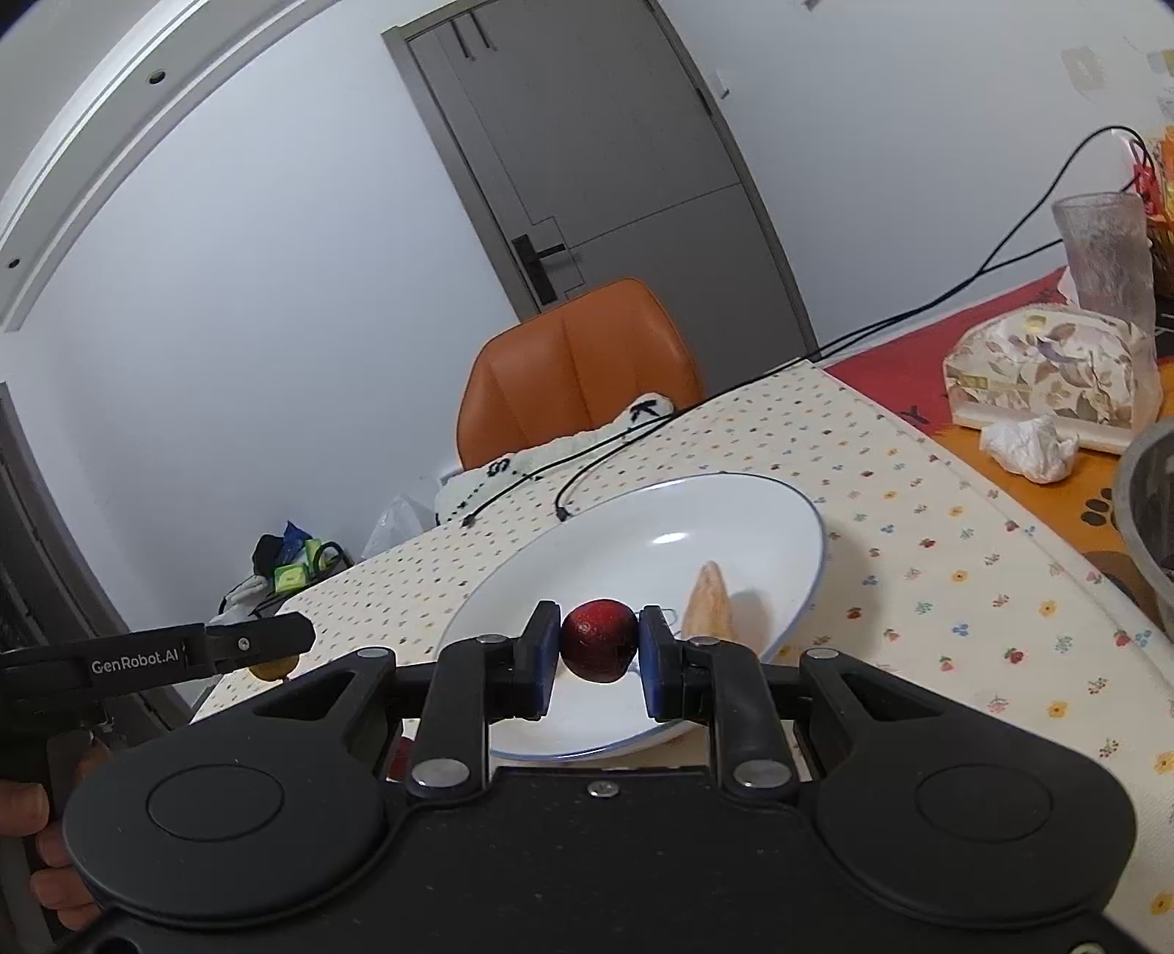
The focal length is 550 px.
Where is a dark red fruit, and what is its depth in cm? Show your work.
Position in the image: (599, 639)
Endpoints: (593, 681), (604, 599)
Span in pixels = √((604 - 593)² + (681 - 599)²) = 83 px
Real span ≈ 2.1 cm
Depth = focal length · real span / span in pixels = 550 · 2.1 / 83 = 13.9 cm
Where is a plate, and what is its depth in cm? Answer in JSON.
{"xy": [646, 544], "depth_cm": 33.4}
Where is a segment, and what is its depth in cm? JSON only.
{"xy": [709, 615], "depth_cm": 21.5}
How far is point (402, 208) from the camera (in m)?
1.55
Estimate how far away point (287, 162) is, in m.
1.45
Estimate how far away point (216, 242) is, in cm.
151.7
